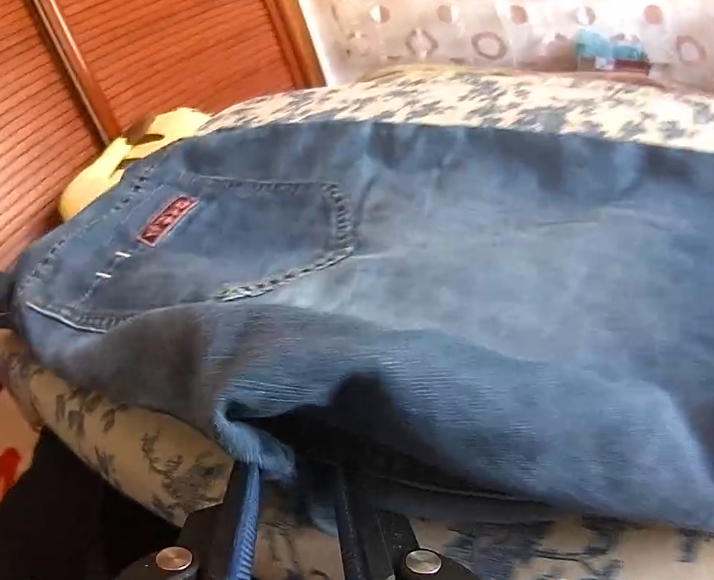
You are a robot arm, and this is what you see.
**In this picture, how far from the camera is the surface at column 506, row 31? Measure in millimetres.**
It's 1773 mm away.

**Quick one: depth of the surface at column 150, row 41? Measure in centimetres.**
Roughly 90.8 cm.

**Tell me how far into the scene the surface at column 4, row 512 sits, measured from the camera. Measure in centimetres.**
Its depth is about 22.9 cm.

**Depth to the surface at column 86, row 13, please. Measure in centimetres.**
I'd say 74.6 cm.

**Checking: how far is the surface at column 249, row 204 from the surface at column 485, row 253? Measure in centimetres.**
Around 16.0 cm, point to point.

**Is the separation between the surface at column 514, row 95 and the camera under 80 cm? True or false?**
true

